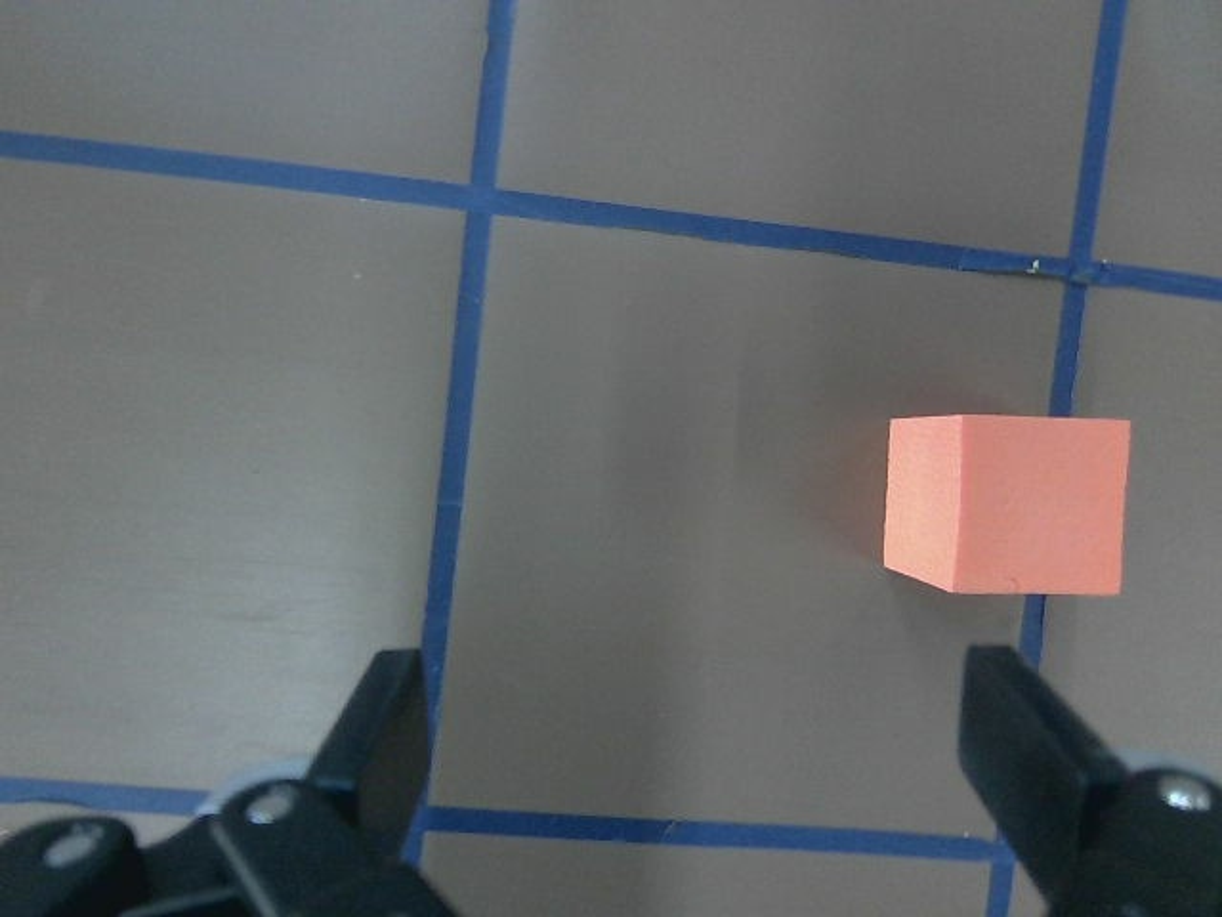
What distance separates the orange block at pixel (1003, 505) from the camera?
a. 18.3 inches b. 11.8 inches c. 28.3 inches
b
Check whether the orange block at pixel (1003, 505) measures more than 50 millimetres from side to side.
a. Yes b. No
a
